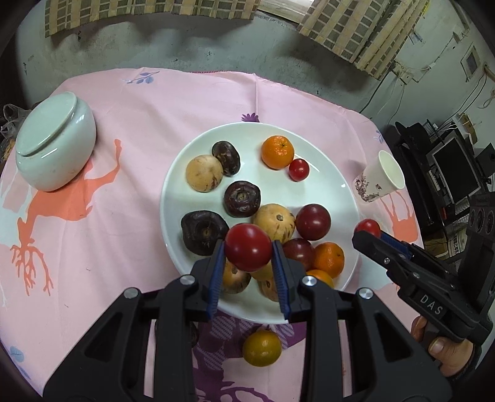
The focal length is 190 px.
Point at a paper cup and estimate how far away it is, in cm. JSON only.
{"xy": [382, 176], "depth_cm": 23.6}
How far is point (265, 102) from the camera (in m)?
0.324
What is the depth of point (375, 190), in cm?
25.9
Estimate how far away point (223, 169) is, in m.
0.218
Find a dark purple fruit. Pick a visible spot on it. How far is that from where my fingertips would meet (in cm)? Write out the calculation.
Where the fingertips would meet: pixel (247, 246), depth ≈ 13.1 cm
Dark purple fruit: pixel (243, 196), depth ≈ 20.8 cm
Ahead = object depth − fingertip depth = 20.8 − 13.1 = 7.7 cm
Right of the fingertips ≈ -0.4 cm
Down from the fingertips ≈ -3.6 cm
Distance = √(ahead² + right² + down²) = √(7.7² + (-0.4)² + (-3.6)²) = 8.5 cm
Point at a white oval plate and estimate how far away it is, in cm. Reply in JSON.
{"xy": [325, 187], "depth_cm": 27.2}
